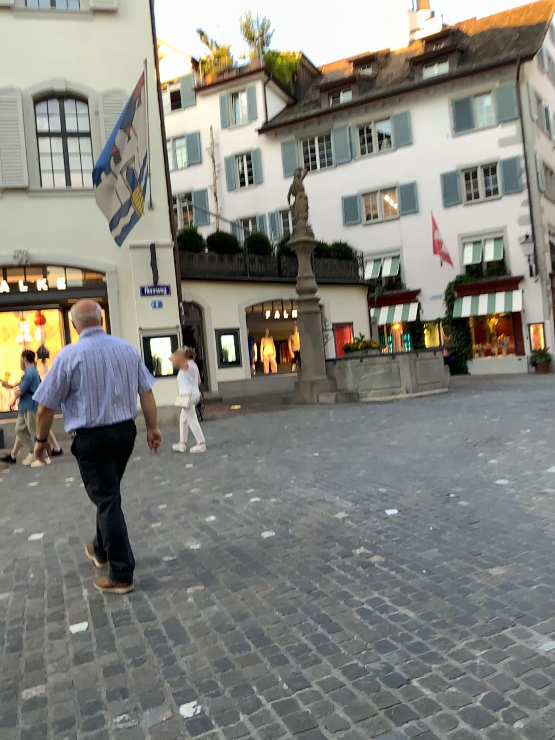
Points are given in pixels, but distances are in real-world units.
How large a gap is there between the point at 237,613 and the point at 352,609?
58 cm

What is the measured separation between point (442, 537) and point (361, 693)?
175cm

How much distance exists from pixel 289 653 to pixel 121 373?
5.85 feet

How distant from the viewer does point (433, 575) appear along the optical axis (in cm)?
335

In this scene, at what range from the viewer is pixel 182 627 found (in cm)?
301

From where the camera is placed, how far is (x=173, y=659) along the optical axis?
2.72 meters

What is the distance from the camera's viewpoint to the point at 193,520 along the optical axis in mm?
4805

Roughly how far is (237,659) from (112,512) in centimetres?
124

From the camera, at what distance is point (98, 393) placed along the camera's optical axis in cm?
353

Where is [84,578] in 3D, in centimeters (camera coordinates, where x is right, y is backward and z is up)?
(-120, -384, -135)

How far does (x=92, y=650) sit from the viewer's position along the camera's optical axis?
112 inches

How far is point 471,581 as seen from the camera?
324 centimetres

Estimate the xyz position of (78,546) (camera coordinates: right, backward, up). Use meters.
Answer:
(-1.44, -4.48, -1.34)

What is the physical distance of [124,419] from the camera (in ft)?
11.8

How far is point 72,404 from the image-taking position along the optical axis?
3521 mm

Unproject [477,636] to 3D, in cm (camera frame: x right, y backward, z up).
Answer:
(87, -268, -119)
